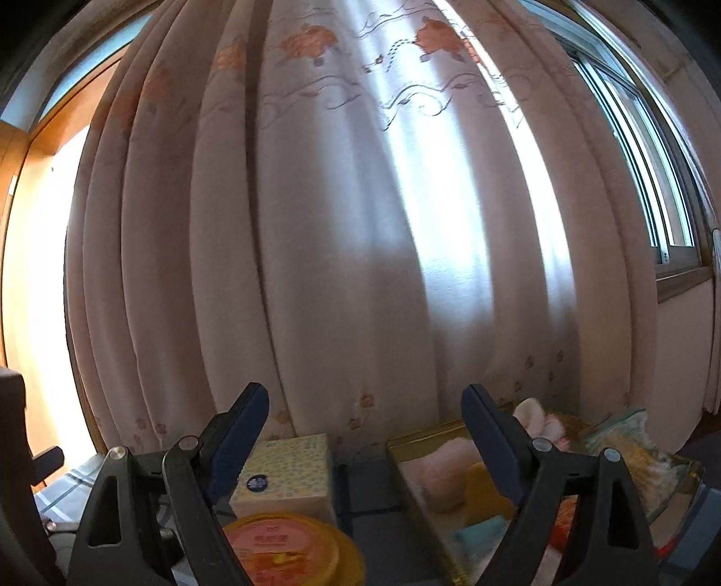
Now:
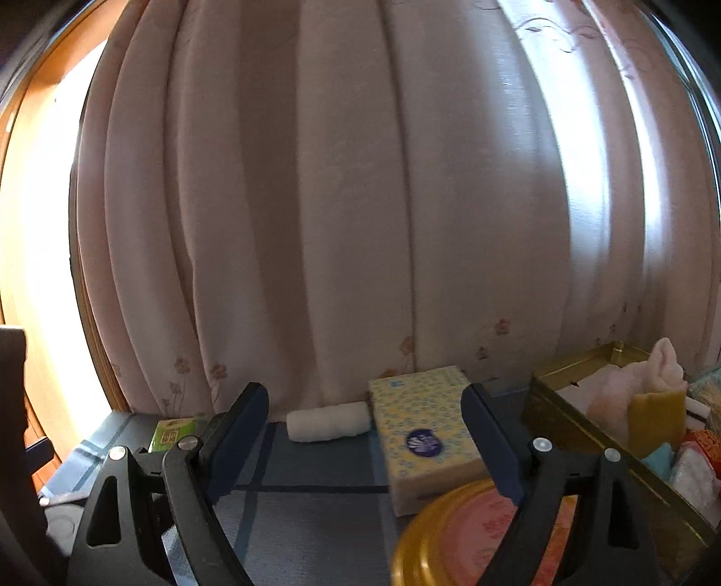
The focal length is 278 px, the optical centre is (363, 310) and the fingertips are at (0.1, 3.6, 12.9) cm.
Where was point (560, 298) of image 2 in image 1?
[427, 370]
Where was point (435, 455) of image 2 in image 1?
[259, 491]
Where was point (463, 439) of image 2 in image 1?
[284, 483]
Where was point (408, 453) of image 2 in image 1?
[244, 488]
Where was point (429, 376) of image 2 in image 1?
[296, 441]
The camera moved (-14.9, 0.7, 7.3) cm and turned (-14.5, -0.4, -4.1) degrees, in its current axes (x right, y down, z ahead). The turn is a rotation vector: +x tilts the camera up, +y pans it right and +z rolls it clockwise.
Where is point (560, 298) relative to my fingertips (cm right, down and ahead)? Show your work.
In image 1: (427, 370)
Lens distortion: too large to triangulate
Estimated depth: about 26.0 cm
Right of the camera: about 22.6 cm
Down from the camera: about -1.4 cm
From the fingertips = (right, down, depth) - fingertips = (22.6, -1.4, 26.0) - (0.1, 3.6, 12.9) = (22.5, -5.0, 13.1) cm
If I closed now, would that point be between the fingertips? no
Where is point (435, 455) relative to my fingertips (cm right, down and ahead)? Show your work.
In image 1: (259, 491)
Lens distortion: too large to triangulate
Estimated depth: about 15.8 cm
Right of the camera: about 4.6 cm
Down from the camera: about 9.4 cm
From the fingertips = (right, down, depth) - fingertips = (4.6, 9.4, 15.8) - (0.1, 3.6, 12.9) = (4.5, 5.8, 2.9) cm
If I closed now, would that point be between the fingertips? no
